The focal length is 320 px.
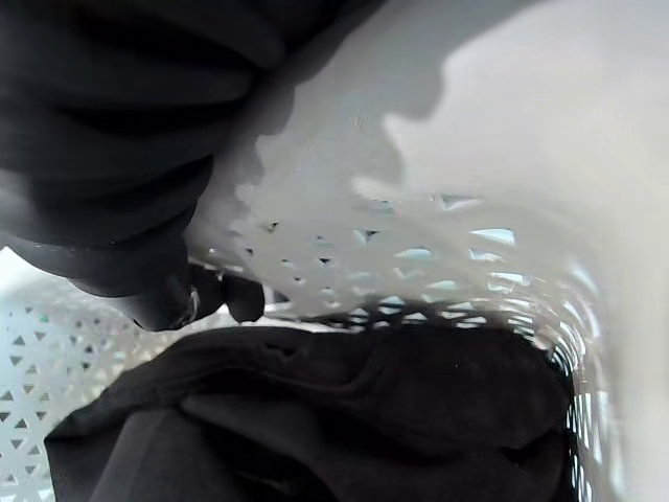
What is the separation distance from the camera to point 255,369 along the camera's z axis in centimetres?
12.4

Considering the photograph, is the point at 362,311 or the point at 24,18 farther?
the point at 362,311

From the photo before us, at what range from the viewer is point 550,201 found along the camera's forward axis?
0.062 metres

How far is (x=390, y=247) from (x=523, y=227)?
0.030m

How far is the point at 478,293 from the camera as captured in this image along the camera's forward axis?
99 millimetres

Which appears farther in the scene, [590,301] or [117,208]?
[590,301]

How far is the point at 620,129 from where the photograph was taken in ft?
0.157

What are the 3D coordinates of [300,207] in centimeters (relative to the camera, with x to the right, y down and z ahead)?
(-0.6, -1.3, 7.5)

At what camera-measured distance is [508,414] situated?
0.116 m

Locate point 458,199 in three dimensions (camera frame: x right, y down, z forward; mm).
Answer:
(28, -14, 66)

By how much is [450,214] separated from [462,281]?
0.100 ft

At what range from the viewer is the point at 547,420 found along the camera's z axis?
116mm

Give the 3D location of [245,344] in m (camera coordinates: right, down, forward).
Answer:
(-0.032, 0.032, 0.126)

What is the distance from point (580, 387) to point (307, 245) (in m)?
0.093

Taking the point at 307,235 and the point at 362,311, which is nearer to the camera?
the point at 307,235

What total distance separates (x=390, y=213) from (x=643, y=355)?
60 mm

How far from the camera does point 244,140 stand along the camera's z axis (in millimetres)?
62

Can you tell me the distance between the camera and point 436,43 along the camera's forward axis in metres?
0.043

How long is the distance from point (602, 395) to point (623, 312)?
2.9 centimetres

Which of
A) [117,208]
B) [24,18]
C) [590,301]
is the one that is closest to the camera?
[24,18]

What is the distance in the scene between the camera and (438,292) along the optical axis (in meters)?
0.101

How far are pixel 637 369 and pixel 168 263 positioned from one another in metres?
0.107

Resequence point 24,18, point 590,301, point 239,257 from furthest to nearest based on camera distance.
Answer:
point 239,257 > point 590,301 > point 24,18
